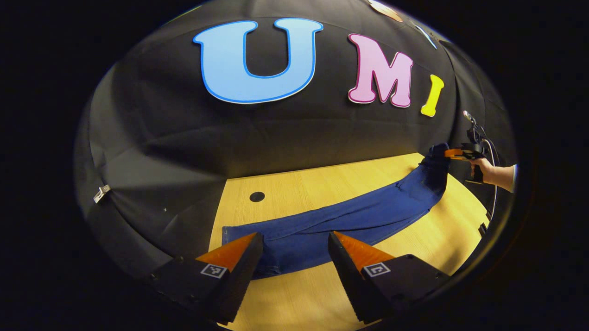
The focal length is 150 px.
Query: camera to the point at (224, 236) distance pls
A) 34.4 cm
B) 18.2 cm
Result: A)
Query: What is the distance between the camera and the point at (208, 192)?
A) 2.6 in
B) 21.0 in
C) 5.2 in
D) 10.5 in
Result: B)
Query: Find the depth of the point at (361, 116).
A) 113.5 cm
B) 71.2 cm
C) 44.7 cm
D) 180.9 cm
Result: C)
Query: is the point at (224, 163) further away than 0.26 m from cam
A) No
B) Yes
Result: B)
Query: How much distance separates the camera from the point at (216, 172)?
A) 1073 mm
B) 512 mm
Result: B)
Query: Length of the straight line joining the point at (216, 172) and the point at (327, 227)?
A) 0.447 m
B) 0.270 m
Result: A)
